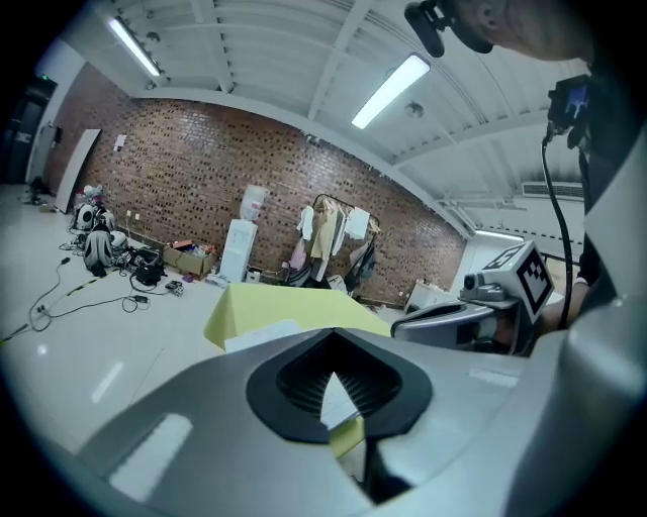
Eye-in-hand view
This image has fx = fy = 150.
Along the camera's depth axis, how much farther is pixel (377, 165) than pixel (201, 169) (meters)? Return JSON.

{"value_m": 0.74}

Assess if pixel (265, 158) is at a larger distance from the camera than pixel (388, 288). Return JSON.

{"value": false}

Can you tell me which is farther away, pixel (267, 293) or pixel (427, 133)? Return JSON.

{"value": "pixel (427, 133)"}

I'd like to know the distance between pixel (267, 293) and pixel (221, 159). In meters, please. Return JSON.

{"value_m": 2.30}

